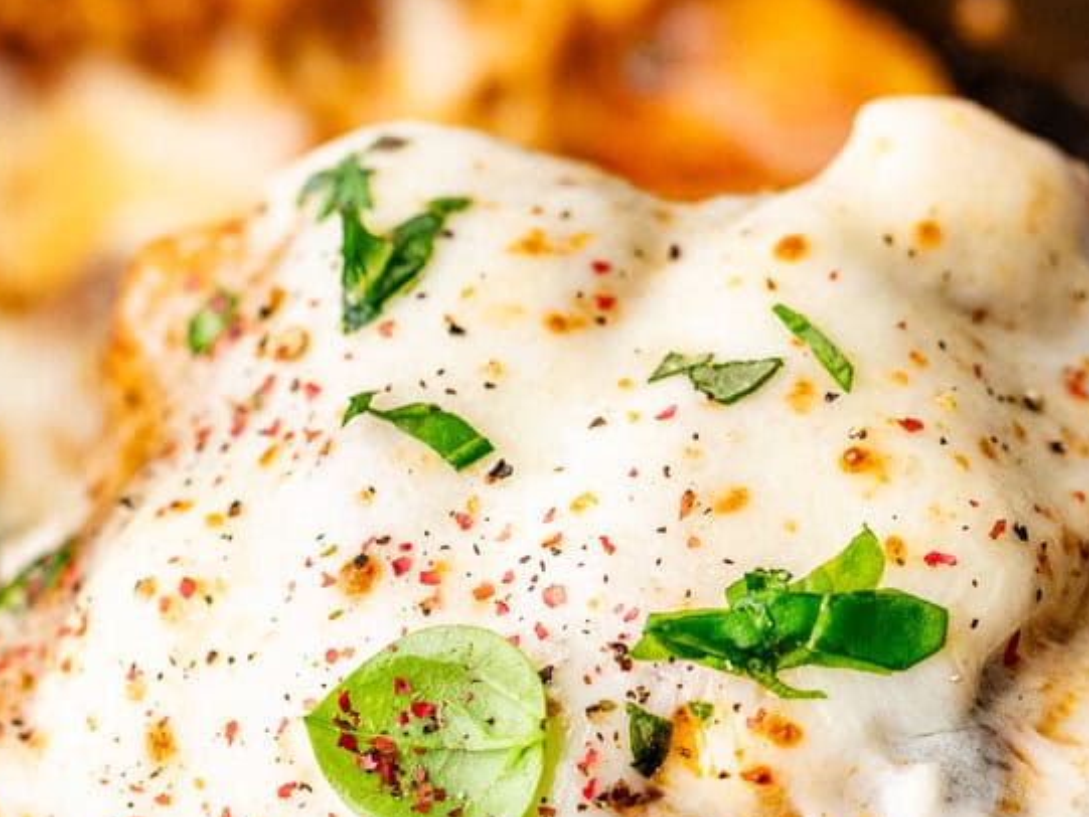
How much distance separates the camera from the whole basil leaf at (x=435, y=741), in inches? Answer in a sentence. The distance between the lens and the whole basil leaf at (x=435, y=741) is 14.6 in.
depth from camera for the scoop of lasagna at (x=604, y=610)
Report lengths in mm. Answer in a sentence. Relative to the camera, the scoop of lasagna at (x=604, y=610) sits at a depth of 371 mm.
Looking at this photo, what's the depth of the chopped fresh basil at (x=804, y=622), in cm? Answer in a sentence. The camera is separated from the chopped fresh basil at (x=804, y=622) by 36.8 cm.
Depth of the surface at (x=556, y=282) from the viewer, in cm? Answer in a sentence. The surface at (x=556, y=282) has a depth from the camera of 38.9 cm.
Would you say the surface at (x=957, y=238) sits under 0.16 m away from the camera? nope
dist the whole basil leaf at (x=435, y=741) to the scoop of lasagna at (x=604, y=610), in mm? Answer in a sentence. The 3D distance between the whole basil leaf at (x=435, y=741) and the scoop of lasagna at (x=604, y=610) comes to 17 mm.
